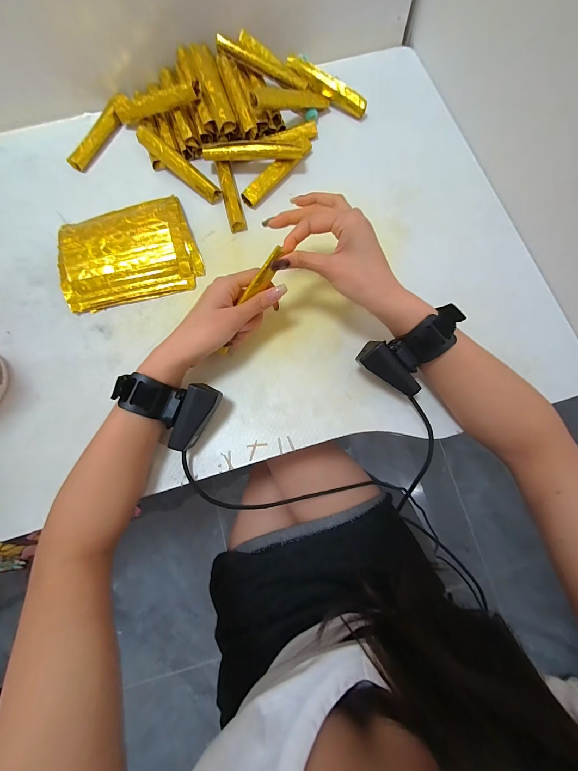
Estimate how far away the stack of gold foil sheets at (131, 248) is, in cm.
38.5
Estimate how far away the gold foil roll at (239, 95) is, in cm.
41.6
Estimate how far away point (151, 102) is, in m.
0.408
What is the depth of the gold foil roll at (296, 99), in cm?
41.9
